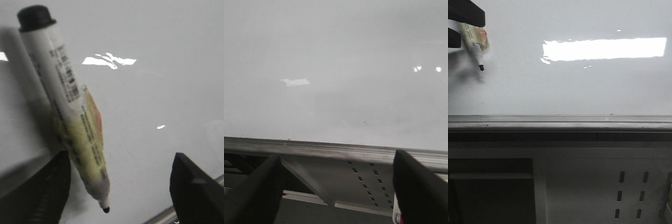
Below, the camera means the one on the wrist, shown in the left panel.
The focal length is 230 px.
Depth reading at the marker at column 76, row 116? Measure in metres. Around 0.113 metres
is the camera less than 0.09 metres away from pixel column 184, row 78
(yes/no) No
dist the marker at column 76, row 116 to pixel column 219, row 7? Measure in metres. Around 0.186 metres
Pixel column 119, row 52 — depth? Measure in metres. Around 0.153 metres
